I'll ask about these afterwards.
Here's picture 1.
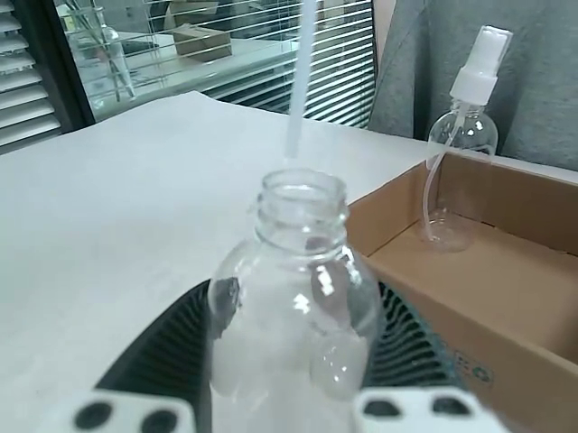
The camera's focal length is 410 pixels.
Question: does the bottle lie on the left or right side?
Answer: Right

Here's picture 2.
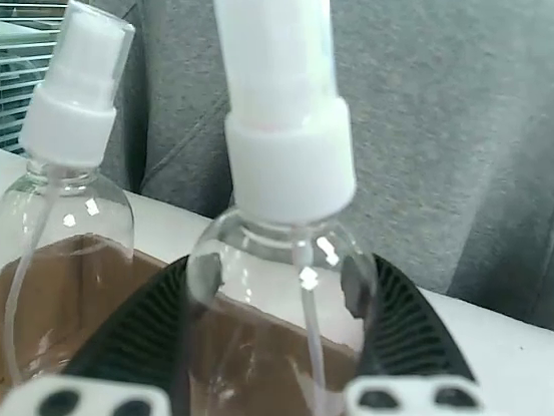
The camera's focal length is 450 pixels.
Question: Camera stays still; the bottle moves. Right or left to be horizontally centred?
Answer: Right

